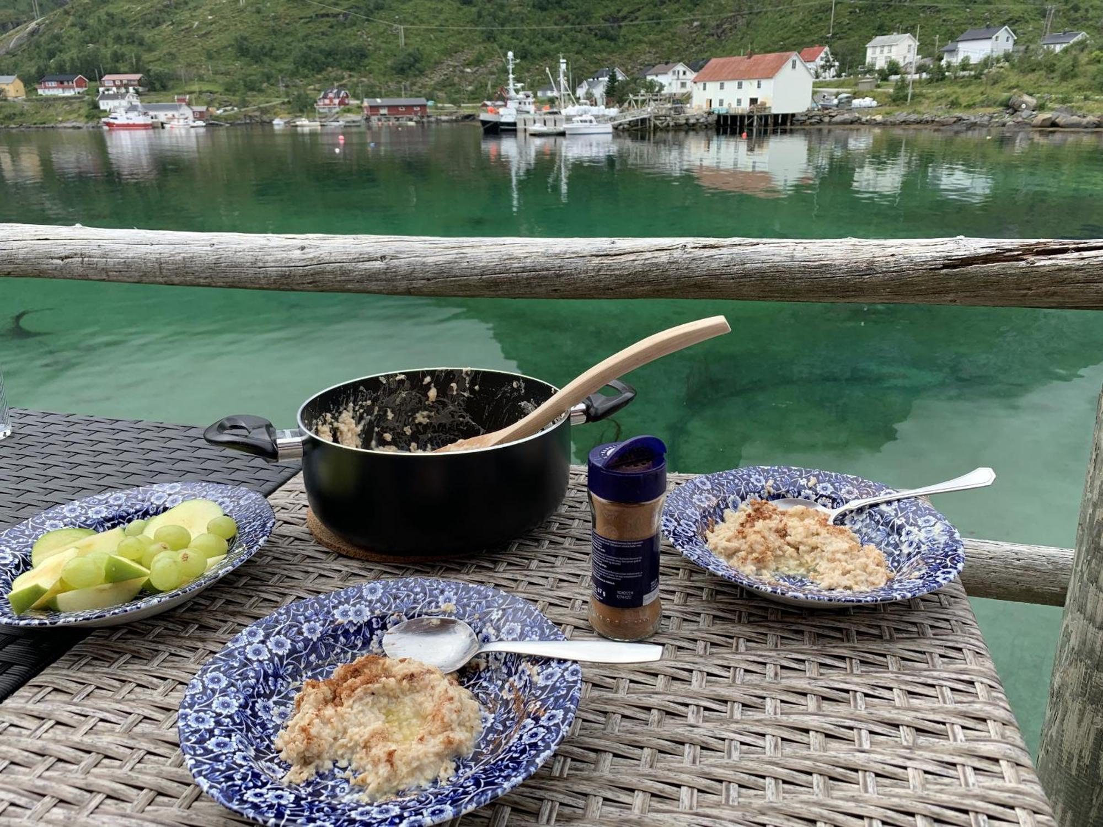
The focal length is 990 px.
Prompt: Measure the blue floral patterned plate at (874, 525) for me, longest side. Measure in m. Number only.
Response: 0.23

Prompt: Which would the camera see as farther away: the silver spoon at (464, 646) or the blue floral patterned plate at (874, 525)?
Response: blue floral patterned plate

Prompt: Is the black saucepan at (402, 466) bigger than the silver spoon at (464, 646), or the other way around?
Response: black saucepan

